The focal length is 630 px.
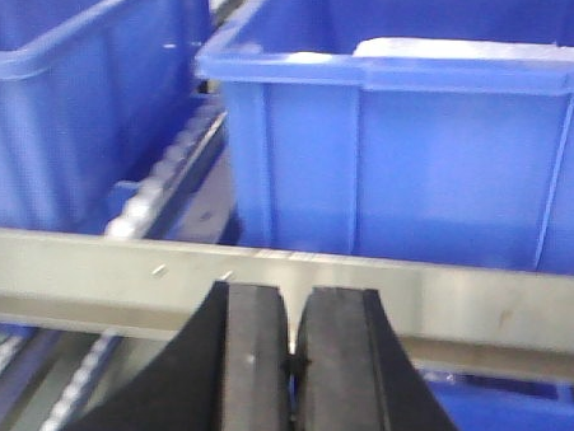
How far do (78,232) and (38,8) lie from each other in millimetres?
471

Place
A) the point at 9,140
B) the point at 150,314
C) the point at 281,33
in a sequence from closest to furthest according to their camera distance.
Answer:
the point at 9,140 → the point at 150,314 → the point at 281,33

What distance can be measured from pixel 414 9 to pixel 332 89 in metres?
0.47

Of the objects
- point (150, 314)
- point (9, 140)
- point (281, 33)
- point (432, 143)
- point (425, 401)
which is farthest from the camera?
point (281, 33)

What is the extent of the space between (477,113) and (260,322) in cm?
35.1

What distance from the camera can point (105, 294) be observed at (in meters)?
0.54

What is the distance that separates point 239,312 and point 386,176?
1.196 ft

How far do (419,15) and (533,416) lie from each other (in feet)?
1.80

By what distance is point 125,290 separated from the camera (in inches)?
21.32

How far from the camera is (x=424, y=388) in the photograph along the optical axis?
0.09 metres

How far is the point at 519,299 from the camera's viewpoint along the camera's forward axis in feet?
1.60

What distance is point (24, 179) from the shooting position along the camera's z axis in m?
0.50

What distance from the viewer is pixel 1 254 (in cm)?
56.4

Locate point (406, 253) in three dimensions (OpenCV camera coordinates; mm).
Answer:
(94, 30, 496)

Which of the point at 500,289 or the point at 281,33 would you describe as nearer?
the point at 500,289

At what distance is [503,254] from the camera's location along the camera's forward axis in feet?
1.59

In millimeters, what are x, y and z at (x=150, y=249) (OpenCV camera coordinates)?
(-114, 29, 525)

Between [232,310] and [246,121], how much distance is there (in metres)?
0.36

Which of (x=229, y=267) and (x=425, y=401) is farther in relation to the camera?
(x=229, y=267)

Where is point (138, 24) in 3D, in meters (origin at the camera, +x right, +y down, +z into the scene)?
(-0.151, -0.194, 0.632)

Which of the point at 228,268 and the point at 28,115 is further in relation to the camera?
the point at 228,268

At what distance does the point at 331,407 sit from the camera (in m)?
0.09

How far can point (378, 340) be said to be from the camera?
0.10m
